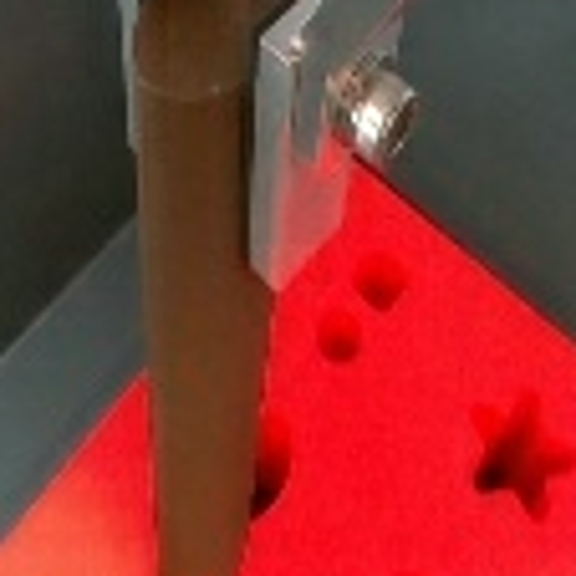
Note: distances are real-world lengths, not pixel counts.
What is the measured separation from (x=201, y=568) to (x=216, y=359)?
0.083 meters

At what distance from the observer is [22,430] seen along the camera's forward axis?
0.330 m

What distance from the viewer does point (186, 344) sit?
0.153 m

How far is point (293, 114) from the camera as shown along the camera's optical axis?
0.376ft

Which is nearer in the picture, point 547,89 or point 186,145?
point 186,145

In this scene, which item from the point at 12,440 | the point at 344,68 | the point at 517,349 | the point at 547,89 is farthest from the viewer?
the point at 547,89

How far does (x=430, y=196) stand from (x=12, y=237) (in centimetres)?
19.3

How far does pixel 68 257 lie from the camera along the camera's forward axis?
35.9 cm

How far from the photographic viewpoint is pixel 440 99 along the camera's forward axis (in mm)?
379

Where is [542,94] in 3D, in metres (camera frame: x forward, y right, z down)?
(0.357, 0.108, -0.062)

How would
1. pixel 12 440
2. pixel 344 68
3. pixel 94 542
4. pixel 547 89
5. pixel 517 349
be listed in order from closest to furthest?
pixel 344 68
pixel 94 542
pixel 517 349
pixel 12 440
pixel 547 89

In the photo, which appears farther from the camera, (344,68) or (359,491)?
(359,491)

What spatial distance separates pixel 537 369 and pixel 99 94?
0.198 metres

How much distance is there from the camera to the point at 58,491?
0.268 m

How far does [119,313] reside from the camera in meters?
0.358

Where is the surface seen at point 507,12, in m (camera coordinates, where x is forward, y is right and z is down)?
(0.362, 0.094, -0.090)

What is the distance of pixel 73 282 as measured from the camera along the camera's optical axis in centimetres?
36.3

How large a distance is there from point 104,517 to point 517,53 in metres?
0.231

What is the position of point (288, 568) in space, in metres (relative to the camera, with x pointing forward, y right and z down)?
(0.262, 0.000, 0.070)

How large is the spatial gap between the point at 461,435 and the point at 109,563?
0.127 metres

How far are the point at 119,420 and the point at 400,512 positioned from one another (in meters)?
0.101

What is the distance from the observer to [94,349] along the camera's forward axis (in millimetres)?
349
